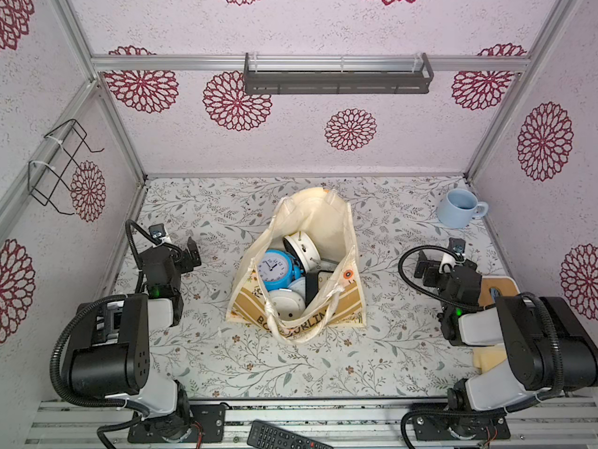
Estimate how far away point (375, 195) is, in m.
1.185
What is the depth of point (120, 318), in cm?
52.0
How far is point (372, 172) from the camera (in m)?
1.279
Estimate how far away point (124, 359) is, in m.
0.454
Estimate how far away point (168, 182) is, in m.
1.213
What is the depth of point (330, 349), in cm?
85.9
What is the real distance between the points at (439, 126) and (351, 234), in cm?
54.8
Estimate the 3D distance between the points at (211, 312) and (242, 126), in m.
0.581
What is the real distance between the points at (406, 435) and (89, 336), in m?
0.629
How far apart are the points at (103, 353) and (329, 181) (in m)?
0.903
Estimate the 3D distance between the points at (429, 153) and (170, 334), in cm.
99.3
